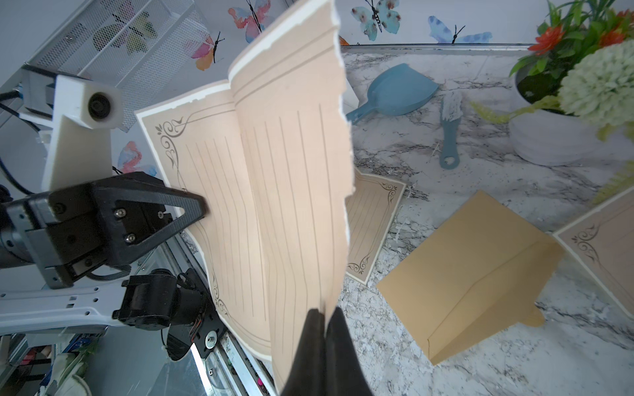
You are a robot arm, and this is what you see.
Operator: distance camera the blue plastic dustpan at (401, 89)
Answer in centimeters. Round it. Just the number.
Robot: 50
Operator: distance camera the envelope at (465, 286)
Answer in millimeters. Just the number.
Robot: 308
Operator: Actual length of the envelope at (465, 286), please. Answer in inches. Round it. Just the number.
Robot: 9
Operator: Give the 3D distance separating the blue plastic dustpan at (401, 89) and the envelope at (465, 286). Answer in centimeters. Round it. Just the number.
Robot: 40
